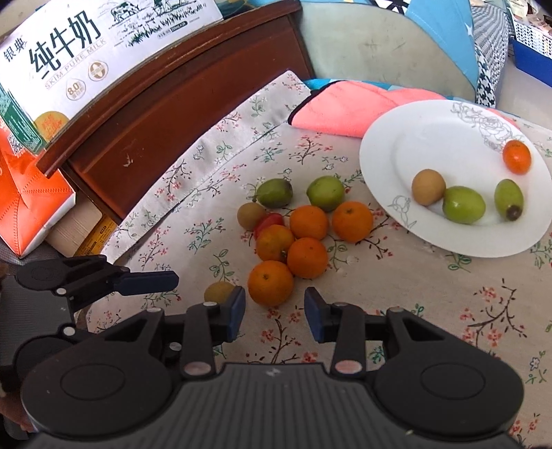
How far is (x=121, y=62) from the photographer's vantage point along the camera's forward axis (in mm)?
265

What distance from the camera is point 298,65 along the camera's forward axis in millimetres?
418

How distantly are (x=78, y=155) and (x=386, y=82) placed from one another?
0.489m

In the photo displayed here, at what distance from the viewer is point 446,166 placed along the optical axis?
7.66 inches

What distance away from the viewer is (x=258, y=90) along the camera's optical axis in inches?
15.26

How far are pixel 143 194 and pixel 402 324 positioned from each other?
14.23 inches

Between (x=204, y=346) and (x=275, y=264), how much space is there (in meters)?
0.119

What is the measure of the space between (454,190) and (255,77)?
0.355 metres

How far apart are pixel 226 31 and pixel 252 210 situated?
0.284 meters

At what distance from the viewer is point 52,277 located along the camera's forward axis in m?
0.134

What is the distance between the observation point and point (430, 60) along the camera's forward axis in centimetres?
26.4

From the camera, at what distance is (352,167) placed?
0.249 metres

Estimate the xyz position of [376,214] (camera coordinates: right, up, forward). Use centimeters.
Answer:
(8.7, 1.5, 20.2)

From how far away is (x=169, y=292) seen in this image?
238mm

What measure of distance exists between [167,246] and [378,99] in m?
0.312

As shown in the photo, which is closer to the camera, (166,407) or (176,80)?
(166,407)

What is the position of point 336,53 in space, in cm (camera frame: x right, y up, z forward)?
(12.1, 33.1, 38.2)

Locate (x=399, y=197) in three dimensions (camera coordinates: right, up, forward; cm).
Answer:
(10.3, 2.9, 18.9)

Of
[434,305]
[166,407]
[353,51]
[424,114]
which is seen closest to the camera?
[166,407]

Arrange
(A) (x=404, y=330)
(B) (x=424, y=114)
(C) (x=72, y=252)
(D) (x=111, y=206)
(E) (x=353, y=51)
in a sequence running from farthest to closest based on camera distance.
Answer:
(C) (x=72, y=252) → (E) (x=353, y=51) → (D) (x=111, y=206) → (B) (x=424, y=114) → (A) (x=404, y=330)

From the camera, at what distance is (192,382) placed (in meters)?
0.050

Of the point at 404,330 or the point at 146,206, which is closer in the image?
the point at 404,330

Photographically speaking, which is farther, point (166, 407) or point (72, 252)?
point (72, 252)
